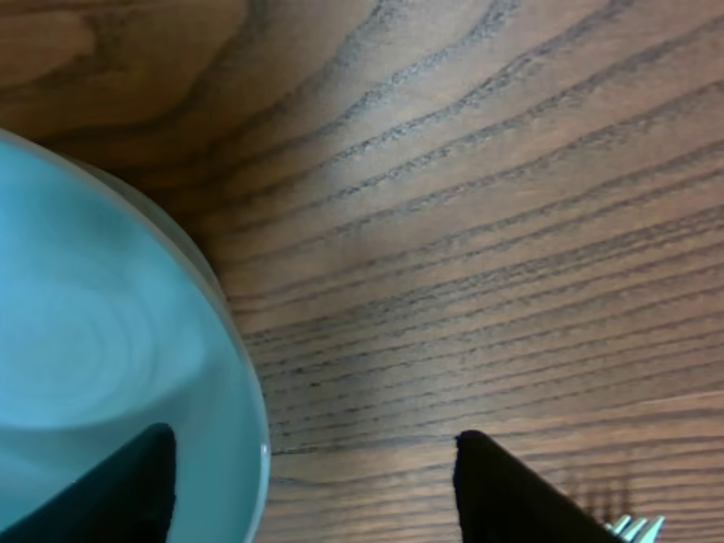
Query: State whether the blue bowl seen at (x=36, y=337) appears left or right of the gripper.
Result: Hmm, left.
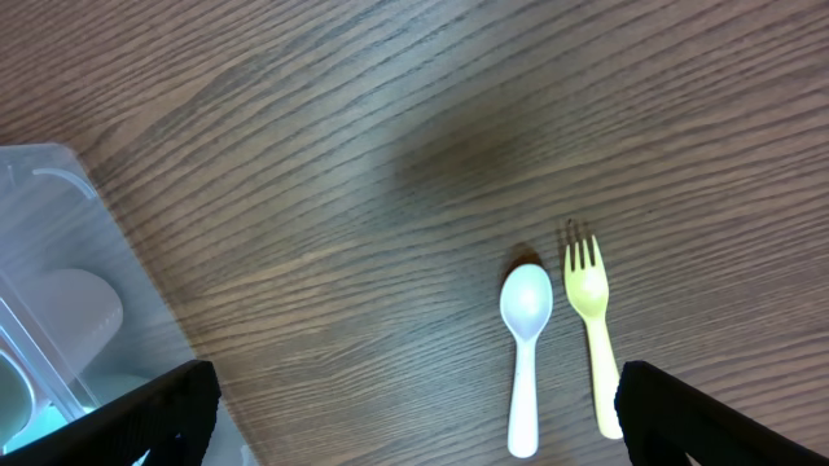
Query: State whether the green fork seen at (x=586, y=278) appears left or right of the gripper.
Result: Hmm, right.
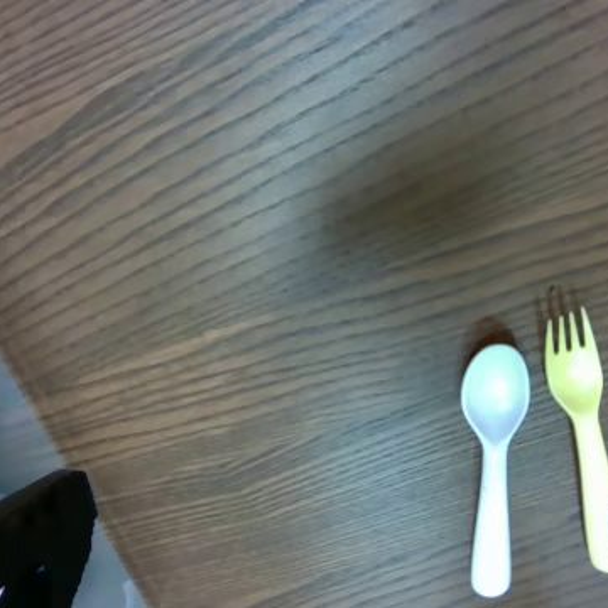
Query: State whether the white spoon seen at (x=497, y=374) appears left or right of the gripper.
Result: Hmm, right.
